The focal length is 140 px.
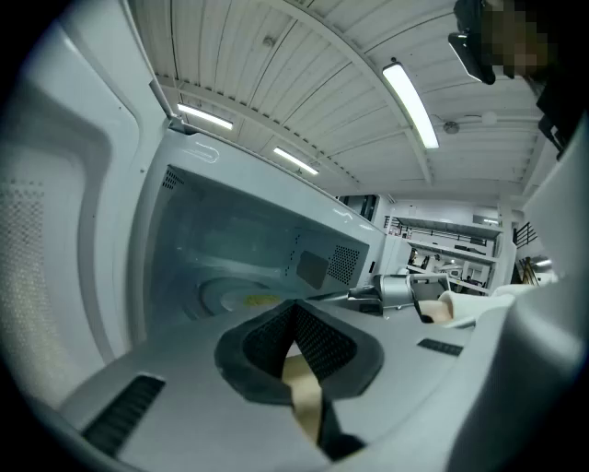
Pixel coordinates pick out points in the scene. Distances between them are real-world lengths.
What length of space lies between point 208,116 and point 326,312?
426.1cm

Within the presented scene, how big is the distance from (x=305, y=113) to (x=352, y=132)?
103.9 centimetres

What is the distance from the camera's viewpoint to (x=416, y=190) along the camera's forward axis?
325.1 centimetres

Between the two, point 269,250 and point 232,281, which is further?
point 269,250

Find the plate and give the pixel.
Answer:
[235,298]

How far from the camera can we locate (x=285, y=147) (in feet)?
11.93

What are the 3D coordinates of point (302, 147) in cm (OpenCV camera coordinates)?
(17.7, -228.1, 328.3)

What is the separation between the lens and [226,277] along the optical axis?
314 millimetres

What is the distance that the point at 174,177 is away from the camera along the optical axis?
0.10 meters

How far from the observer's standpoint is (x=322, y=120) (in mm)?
2340

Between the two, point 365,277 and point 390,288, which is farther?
point 365,277

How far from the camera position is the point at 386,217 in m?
4.19

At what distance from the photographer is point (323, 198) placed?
0.503 ft

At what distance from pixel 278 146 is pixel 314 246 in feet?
14.03

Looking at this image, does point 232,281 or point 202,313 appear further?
point 232,281

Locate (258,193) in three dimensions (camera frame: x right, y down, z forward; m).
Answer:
(-0.033, -0.037, 0.117)

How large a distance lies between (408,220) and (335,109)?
2773 mm

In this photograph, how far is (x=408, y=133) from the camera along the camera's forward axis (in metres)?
1.53
